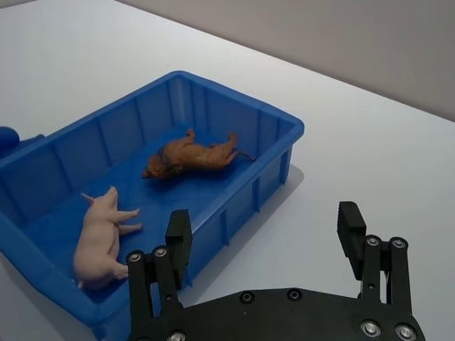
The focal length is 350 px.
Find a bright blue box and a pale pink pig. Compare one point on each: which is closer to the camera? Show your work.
Bright blue box: pixel (27, 205), depth ≈ 31.2 cm
Pale pink pig: pixel (97, 266), depth ≈ 26.0 cm
Comparison: 26.0 < 31.2
Answer: pale pink pig
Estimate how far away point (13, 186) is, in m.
0.296
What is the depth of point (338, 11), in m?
0.515
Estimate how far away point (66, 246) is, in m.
0.306
